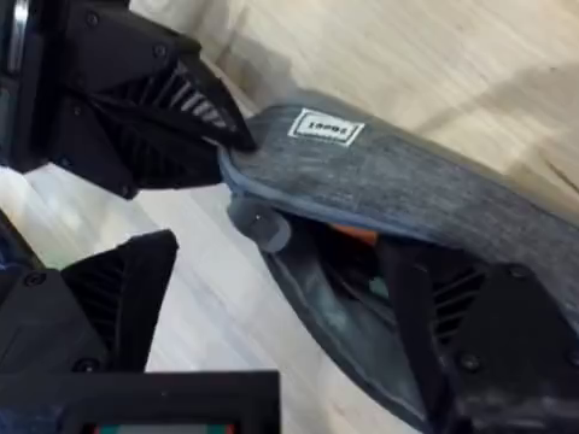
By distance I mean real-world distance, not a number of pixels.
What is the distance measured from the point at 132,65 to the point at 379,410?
26.5 centimetres

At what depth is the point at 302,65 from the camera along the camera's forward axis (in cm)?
28.1

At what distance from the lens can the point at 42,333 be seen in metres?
0.117

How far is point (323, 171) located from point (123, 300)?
4.33 inches

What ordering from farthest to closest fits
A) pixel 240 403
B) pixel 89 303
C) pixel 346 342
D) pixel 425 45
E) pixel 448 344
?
1. pixel 425 45
2. pixel 346 342
3. pixel 89 303
4. pixel 448 344
5. pixel 240 403

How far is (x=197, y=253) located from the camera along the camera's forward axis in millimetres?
353

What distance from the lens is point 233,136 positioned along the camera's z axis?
22.8 centimetres

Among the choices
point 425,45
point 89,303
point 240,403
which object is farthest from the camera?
point 425,45

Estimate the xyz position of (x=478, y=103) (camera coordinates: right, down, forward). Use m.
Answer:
(0.102, -0.062, 0.242)

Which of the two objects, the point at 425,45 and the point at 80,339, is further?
the point at 425,45

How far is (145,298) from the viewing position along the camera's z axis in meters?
0.154

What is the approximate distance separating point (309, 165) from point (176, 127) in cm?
7.2

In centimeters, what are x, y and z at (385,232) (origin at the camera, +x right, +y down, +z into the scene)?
(4.0, 0.6, 18.7)

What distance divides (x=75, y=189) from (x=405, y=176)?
32.4cm

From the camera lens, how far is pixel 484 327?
11.9 centimetres

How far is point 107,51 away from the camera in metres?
0.201

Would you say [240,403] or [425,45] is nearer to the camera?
[240,403]

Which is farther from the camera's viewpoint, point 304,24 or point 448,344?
point 304,24

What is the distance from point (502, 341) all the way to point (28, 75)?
0.217 metres

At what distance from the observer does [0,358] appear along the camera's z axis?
0.110 meters

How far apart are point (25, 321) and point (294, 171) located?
0.423 ft

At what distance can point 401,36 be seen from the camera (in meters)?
0.252

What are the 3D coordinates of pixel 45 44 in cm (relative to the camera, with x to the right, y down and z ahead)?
(-11.0, -7.8, 19.4)
